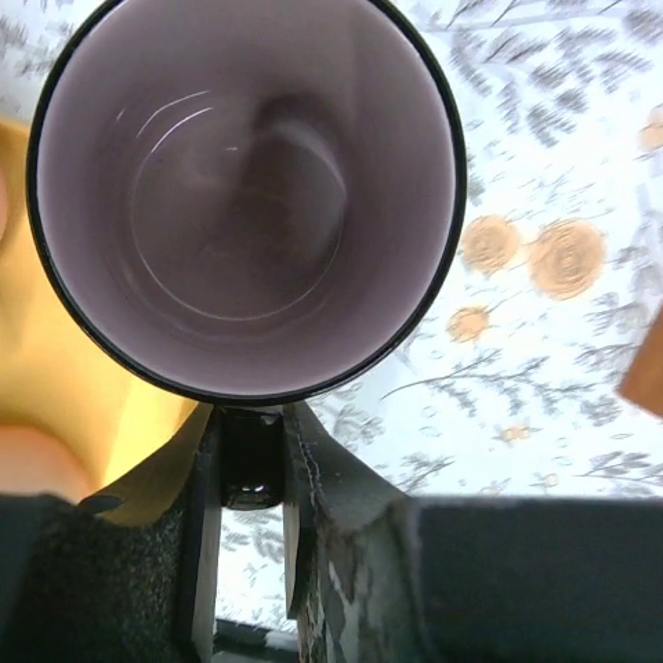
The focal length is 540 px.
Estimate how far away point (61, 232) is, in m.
0.110
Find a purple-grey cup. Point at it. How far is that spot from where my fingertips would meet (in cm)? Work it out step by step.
Where the fingertips would meet: at (253, 405), depth ≈ 14.9 cm
Purple-grey cup: at (308, 111), depth ≈ 14.5 cm
Forward = object depth − fingertip depth = 14.5 − 14.9 = -0.4 cm
Right of the fingertips ≈ 1.5 cm
Down from the fingertips ≈ -8.0 cm
Total distance = √(forward² + right² + down²) = √((-0.4)² + 1.5² + (-8.0)²) = 8.1 cm
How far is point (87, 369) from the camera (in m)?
0.249
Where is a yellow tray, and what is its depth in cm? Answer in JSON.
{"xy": [50, 380], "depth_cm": 24.9}
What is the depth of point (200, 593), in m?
0.073
